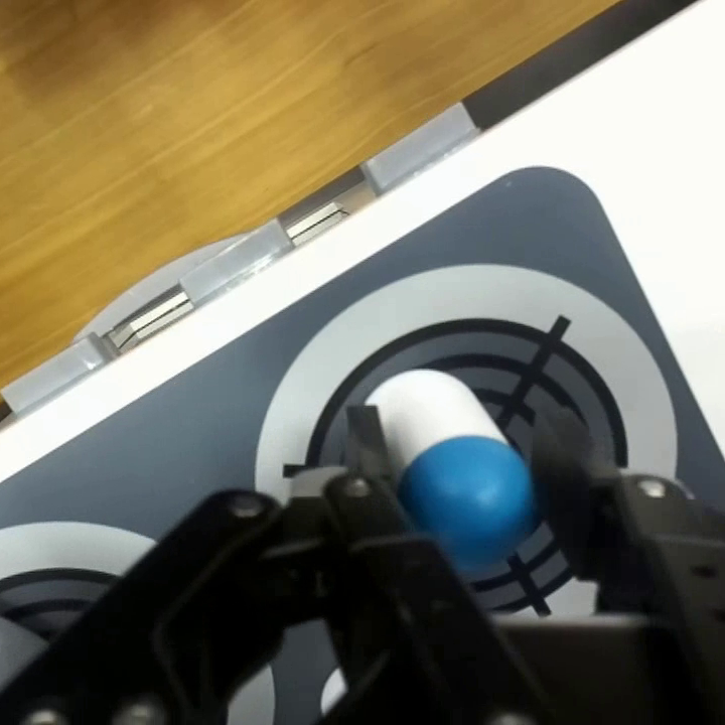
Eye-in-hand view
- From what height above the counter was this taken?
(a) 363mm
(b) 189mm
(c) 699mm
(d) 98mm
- (b) 189mm
